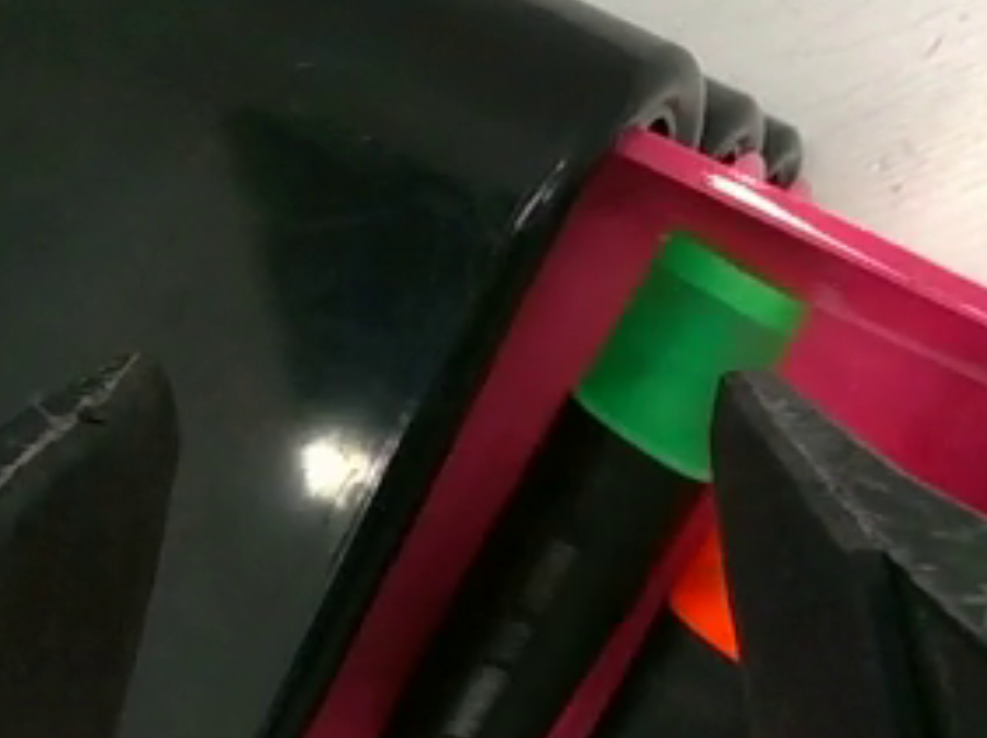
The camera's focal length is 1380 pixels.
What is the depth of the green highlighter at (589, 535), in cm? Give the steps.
Actual size ≈ 2.7 cm
Endpoints: (512, 489), (653, 574)
Apparent size = √((653 − 512)² + (574 − 489)²) = 165 px
Depth = focal length × actual size ÷ apparent size = 1380 × 2.7 ÷ 165 = 22.6 cm
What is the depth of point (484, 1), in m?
0.199
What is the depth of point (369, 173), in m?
0.193
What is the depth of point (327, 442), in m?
0.193
